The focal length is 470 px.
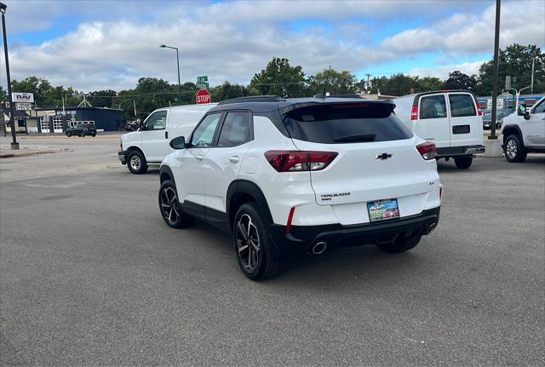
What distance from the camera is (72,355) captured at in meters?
3.43

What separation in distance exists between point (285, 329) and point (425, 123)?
9.97 metres

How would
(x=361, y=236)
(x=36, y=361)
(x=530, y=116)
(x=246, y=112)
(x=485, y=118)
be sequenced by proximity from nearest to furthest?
(x=36, y=361) → (x=361, y=236) → (x=246, y=112) → (x=530, y=116) → (x=485, y=118)

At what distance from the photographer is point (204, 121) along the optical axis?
617 cm

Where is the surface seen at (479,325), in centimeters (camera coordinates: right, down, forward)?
(161, 111, 368)

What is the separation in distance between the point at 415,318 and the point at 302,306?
37.8 inches

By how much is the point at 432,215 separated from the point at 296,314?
1758mm

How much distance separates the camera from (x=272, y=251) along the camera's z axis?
4.48 metres

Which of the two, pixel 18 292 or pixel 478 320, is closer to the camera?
pixel 478 320

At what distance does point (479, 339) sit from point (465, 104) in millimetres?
10179

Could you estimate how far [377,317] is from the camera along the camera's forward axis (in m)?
3.89

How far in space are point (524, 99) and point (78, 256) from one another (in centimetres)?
6453

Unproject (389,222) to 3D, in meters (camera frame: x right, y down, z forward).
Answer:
(1.10, 0.37, 4.42)

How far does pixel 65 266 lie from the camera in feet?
18.3

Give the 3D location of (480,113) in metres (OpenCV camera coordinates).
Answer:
(5.48, -1.84, 12.41)

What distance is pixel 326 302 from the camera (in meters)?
4.24

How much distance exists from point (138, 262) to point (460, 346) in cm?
373

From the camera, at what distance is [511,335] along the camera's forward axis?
350cm

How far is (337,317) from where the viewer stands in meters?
3.92

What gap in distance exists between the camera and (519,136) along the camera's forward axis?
538 inches

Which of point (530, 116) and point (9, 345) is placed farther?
point (530, 116)

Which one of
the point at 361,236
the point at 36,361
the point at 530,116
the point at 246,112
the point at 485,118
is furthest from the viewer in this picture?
the point at 485,118
